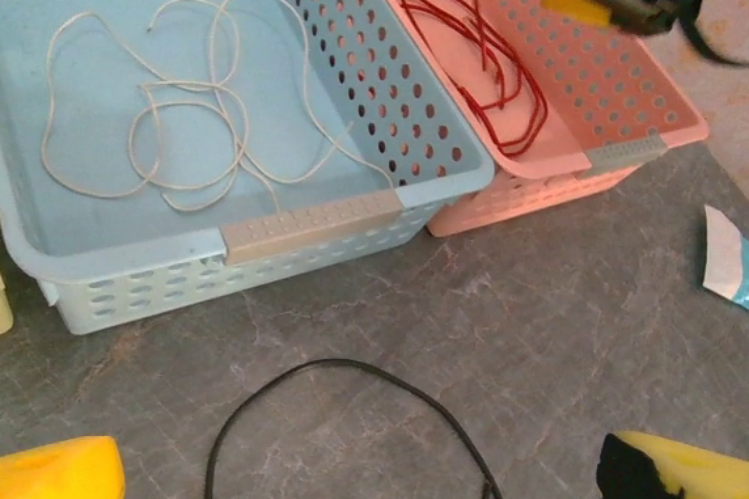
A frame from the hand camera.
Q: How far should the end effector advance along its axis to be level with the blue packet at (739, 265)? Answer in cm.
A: 30.1 cm
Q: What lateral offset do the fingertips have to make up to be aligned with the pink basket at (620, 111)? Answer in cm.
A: right 20.4 cm
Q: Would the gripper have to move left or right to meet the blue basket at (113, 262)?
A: left
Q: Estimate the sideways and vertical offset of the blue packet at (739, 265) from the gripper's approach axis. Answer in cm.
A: right 30.3 cm; down 10.1 cm
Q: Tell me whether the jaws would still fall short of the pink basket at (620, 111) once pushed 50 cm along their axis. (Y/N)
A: N
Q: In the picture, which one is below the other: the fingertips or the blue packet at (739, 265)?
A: the fingertips
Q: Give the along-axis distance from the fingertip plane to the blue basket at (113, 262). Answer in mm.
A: 81 mm
